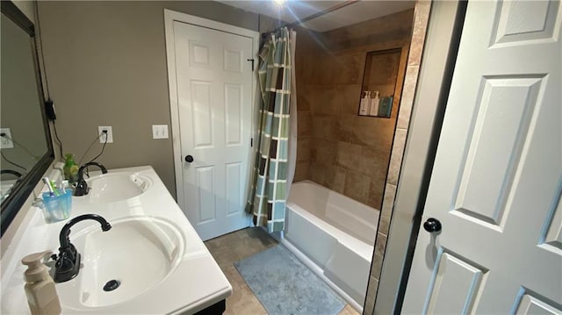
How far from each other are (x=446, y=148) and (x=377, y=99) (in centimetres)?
137

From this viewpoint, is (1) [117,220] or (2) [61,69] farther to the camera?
(2) [61,69]

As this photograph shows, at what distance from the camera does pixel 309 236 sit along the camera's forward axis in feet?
6.55

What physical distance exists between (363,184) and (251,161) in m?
1.22

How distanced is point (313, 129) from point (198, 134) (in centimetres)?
148

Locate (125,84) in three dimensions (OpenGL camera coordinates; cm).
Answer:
(-115, 54, -167)

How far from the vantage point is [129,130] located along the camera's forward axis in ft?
5.73

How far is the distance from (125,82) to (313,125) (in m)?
2.02

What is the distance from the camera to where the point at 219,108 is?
6.84ft

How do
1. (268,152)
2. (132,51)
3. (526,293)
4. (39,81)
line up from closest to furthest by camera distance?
1. (526,293)
2. (39,81)
3. (132,51)
4. (268,152)

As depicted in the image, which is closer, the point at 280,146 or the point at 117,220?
the point at 117,220

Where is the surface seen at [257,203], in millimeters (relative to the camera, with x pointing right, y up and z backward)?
(-237, -466, -2305)

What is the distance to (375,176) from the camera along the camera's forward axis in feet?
7.54

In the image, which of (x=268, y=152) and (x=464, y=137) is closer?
(x=464, y=137)

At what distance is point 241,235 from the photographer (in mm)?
2447

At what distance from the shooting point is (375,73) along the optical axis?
7.32 feet

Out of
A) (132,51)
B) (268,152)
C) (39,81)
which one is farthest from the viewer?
(268,152)

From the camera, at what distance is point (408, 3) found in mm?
1810

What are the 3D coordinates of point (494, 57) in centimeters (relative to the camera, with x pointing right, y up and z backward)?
(78, 37, -83)

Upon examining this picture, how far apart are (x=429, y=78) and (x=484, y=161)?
394 millimetres

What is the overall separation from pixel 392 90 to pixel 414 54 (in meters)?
1.18

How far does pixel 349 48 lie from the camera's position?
2.42m

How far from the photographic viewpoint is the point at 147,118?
1.79 m
